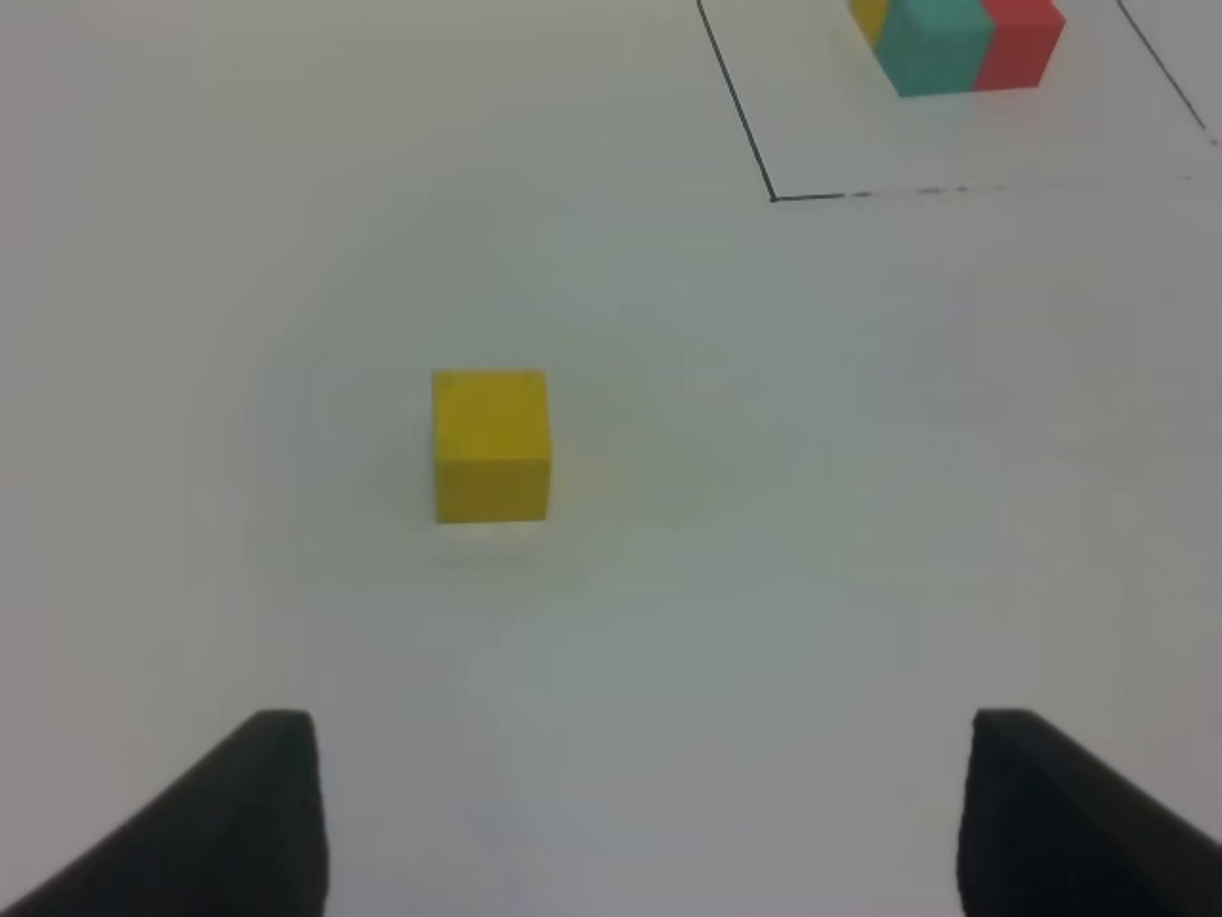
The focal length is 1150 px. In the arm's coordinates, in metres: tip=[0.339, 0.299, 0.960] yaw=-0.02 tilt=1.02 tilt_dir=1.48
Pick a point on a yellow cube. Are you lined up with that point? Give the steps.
Yellow cube: at (489, 415)
Going straight down, the gripper lands: below the image
Error right in the image ≈ -0.023 m
Error up in the image ≈ 0.198 m
Image right, in the arm's axes = (cos(yaw), sin(yaw)) = (cos(-0.02), sin(-0.02)) = (1.000, -0.020)
Image up, in the arm's axes = (-sin(yaw), cos(yaw)) = (0.020, 1.000)
Move = error right * image right + error up * image up = -0.023 * (1.000, -0.020) + 0.198 * (0.020, 1.000) = (-0.019, 0.198) m
New position = tip + move = (0.339, 0.299) + (-0.019, 0.198) = (0.320, 0.497) m
Length of the move = sqrt((-0.019)^2 + 0.198^2) = 0.199 m
Lined up (within 0.02 m)? 0.199 >= 0.02, so no
